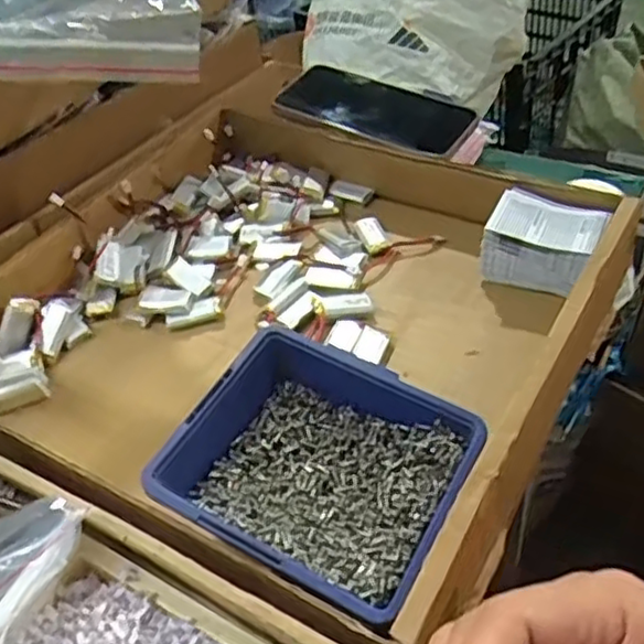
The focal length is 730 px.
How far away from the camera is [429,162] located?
0.56 metres

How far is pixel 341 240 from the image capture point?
0.55 metres

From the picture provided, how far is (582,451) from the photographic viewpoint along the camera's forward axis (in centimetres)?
98.5

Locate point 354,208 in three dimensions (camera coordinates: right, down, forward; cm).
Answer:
(2.7, -9.5, 61.0)

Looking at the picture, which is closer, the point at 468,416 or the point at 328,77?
the point at 468,416

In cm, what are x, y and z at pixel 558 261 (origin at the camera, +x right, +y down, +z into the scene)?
(15.8, -4.0, 48.3)

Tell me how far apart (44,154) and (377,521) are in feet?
1.40

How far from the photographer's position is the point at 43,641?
35.3cm

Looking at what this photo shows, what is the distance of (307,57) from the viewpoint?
134.3cm

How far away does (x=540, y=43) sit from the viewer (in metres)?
1.84

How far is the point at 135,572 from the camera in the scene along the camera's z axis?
0.37m

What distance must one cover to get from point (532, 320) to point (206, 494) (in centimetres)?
24.6

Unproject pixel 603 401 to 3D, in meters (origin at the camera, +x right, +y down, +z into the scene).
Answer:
(0.369, 0.105, 0.954)

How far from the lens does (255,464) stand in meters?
0.40

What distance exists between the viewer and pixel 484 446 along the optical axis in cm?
37.0

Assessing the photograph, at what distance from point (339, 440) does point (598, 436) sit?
663 millimetres

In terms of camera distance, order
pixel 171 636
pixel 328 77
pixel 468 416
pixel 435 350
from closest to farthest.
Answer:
pixel 171 636, pixel 468 416, pixel 435 350, pixel 328 77

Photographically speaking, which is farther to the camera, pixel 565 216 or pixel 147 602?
pixel 565 216

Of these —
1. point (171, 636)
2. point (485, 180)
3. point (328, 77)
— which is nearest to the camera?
point (171, 636)

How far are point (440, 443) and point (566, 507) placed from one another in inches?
28.79

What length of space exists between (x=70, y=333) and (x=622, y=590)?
41.3 centimetres

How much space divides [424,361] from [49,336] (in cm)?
26.0

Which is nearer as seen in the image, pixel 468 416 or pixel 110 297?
pixel 468 416
